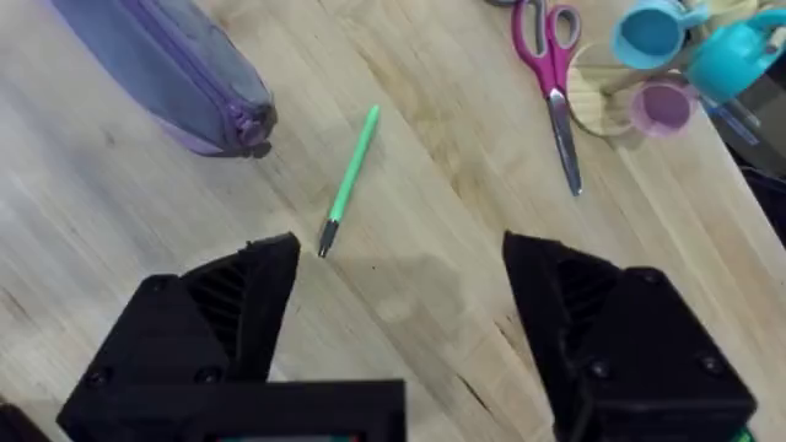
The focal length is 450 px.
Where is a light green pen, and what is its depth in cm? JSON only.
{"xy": [372, 118], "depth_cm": 40.7}
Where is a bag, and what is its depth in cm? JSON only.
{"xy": [167, 54], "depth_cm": 28.4}
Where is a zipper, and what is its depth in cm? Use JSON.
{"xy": [233, 106], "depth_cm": 30.5}
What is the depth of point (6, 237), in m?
0.33
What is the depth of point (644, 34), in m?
0.39
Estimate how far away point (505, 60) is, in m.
0.45
